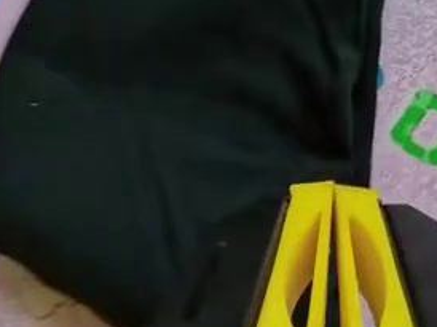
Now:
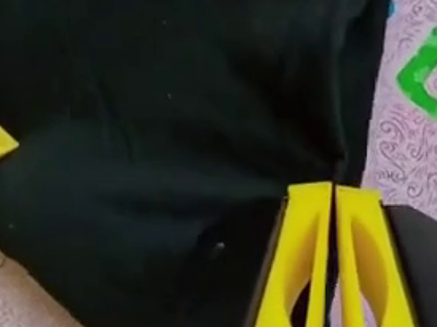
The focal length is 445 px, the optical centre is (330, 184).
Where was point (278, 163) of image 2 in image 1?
hidden
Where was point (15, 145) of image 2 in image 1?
moved
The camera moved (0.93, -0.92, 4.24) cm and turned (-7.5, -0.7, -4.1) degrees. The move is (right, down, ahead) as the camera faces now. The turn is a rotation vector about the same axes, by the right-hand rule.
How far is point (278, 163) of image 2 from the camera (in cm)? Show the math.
In image 1: hidden, so can't triangulate
Estimated depth ≈ 16.0 cm
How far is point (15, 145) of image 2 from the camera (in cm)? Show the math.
In image 1: it moved, so can't triangulate
Estimated depth ≈ 18.1 cm
